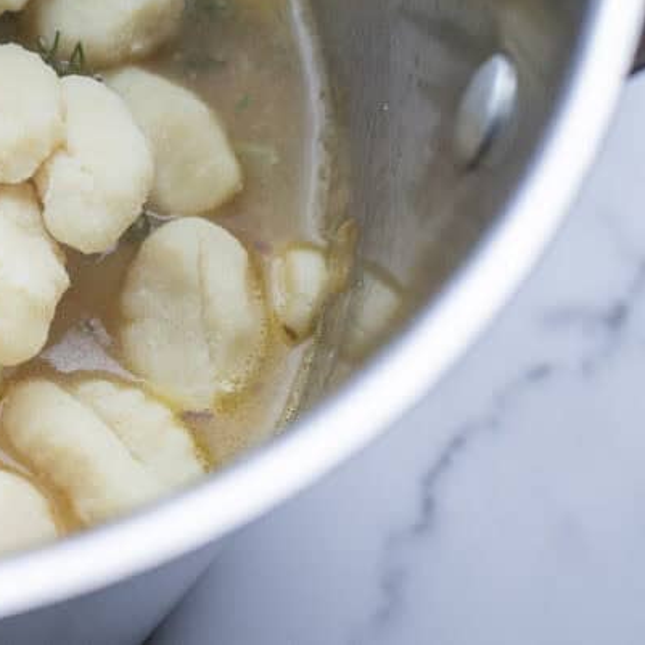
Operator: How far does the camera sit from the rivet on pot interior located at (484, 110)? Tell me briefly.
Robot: The rivet on pot interior located at (484, 110) lies at roughly 0.356 m from the camera.
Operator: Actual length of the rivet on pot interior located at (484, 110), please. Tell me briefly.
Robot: In real life, the rivet on pot interior located at (484, 110) is about 0.015 m long.
